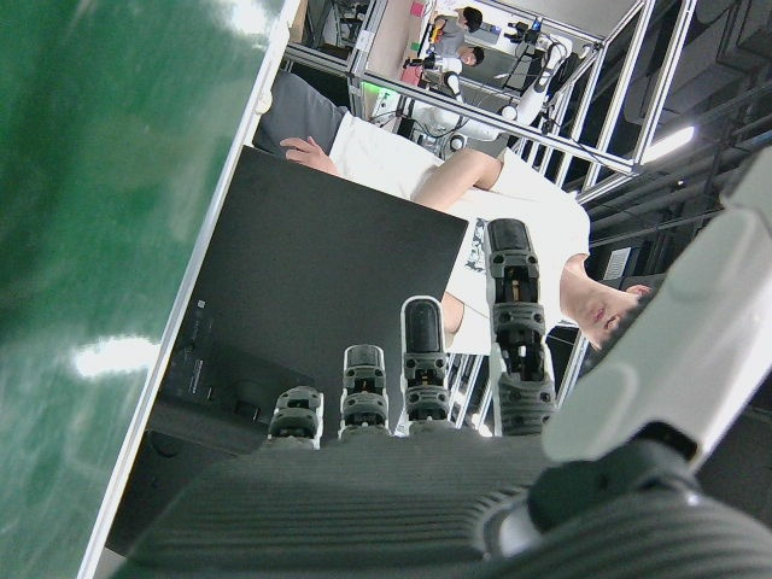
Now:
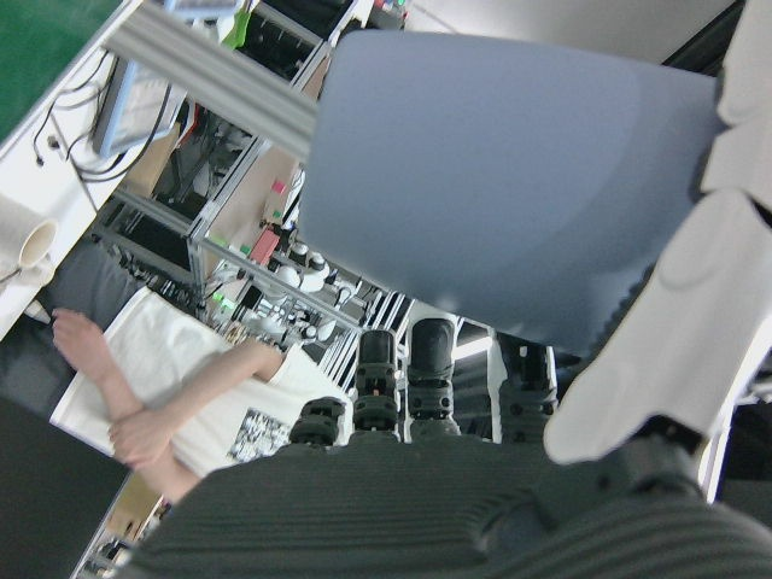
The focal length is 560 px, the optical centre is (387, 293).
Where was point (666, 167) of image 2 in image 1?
out of view
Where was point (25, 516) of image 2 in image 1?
[376, 285]
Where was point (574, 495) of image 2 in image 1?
on the gripper
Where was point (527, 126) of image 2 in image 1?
out of view
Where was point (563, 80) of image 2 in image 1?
out of view
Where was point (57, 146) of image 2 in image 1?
out of view
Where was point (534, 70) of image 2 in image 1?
out of view
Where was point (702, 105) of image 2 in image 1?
out of view
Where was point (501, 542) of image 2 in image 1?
on the gripper
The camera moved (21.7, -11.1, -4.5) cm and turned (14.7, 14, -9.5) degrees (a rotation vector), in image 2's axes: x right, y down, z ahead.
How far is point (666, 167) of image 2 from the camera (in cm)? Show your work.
Match in image 1: out of view, so can't triangulate
Estimated depth ≈ 10.1 cm
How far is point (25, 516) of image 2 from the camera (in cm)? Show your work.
Match in image 1: (376, 285)
Lens distortion: small
Without the rotation = (376, 285) rotated by (-14.7, -14, 9.5) degrees = (222, 420)
Parallax in x = 222 - 25 = 197 px
Pixels from centre = 222 - 387 = -165 px
Depth = (focal length * move right - pixels from centre * move ahead) / parallax = (560 * 21.7 - (-165) * (-4.5)) / 197 = (12152 - 742.5) / 197 = 11409.5 / 197 = 57.9 cm
